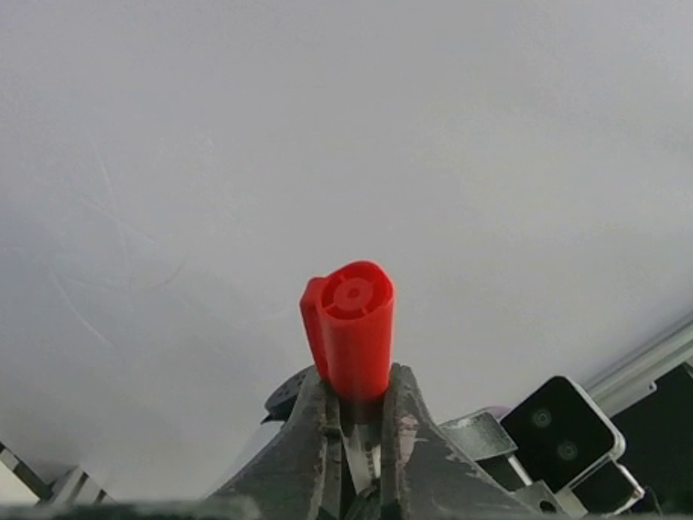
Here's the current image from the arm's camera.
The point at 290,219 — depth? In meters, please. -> I'd say 0.705 meters.
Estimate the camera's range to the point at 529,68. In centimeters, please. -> Depth: 67.6 centimeters.
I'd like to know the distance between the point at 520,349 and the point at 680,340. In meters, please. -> Roughly 0.189 meters in a straight line.
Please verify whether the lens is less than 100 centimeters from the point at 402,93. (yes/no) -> Yes
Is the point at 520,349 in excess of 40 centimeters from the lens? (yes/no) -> Yes
